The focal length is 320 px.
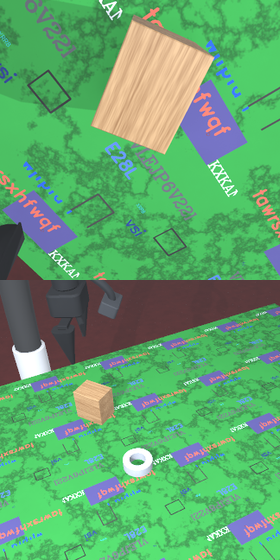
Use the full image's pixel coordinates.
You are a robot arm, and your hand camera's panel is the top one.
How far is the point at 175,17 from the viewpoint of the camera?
23.5 centimetres

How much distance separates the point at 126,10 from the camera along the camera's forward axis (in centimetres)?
23.3

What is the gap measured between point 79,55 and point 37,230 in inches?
7.10

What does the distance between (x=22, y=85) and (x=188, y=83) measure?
143 millimetres

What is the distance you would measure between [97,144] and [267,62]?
0.15m

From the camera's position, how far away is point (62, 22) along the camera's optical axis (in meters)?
0.24

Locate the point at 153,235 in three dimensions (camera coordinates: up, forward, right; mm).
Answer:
(-96, 318, 13)

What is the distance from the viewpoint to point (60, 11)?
234mm

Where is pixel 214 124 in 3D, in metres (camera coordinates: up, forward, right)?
(0.013, 0.270, 0.063)

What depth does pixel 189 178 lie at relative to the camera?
29.1cm

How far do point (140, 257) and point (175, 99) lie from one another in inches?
8.09

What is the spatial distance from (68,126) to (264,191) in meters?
0.19

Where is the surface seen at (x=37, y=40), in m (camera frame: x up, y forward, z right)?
(0.076, 0.242, -0.078)

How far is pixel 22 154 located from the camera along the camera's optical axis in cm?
28.1

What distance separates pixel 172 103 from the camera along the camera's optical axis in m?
0.19

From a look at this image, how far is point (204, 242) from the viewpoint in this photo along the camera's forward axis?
1.055 ft

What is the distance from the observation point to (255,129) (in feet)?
0.89

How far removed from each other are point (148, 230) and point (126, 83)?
0.594ft
